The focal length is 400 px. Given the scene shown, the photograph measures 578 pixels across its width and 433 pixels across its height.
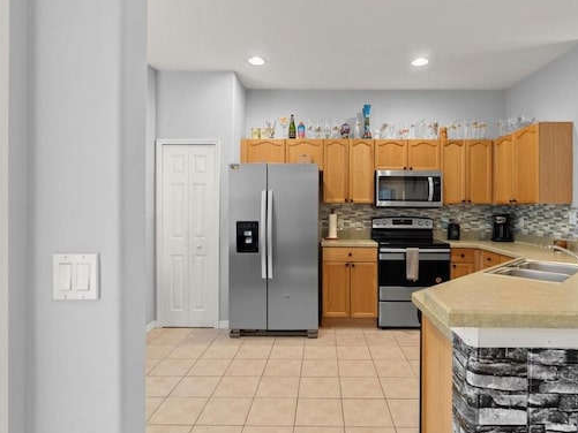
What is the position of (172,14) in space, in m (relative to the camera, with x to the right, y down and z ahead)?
(-0.91, -1.60, 3.25)

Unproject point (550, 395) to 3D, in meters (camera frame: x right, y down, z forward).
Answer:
(0.77, 0.53, 1.13)

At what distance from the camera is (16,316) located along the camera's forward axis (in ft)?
3.48

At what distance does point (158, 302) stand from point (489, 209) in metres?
4.16

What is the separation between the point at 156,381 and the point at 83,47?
2750 mm

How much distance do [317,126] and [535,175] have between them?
256cm

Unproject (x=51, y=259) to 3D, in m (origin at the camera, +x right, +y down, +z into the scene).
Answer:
(-0.61, 0.11, 1.09)

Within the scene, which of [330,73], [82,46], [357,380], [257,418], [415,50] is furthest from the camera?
[330,73]

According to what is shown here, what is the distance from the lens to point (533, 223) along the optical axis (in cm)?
435

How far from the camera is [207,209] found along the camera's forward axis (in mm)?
4549

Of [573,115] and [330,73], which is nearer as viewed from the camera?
[573,115]

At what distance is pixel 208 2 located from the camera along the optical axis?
10.0 ft

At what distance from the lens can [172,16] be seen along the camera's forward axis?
3291mm

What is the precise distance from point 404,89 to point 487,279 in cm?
393

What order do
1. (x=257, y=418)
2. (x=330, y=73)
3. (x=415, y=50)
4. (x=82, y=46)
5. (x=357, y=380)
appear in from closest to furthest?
1. (x=82, y=46)
2. (x=257, y=418)
3. (x=357, y=380)
4. (x=415, y=50)
5. (x=330, y=73)

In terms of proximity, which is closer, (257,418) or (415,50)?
(257,418)

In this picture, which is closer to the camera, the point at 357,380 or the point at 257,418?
the point at 257,418

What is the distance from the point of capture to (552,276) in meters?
2.10

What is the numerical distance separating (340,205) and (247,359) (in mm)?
2330

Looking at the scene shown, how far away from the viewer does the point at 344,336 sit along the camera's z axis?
13.9ft

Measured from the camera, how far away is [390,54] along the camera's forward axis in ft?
12.8

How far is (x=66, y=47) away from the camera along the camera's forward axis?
109 cm

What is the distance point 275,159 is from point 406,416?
3.19 m
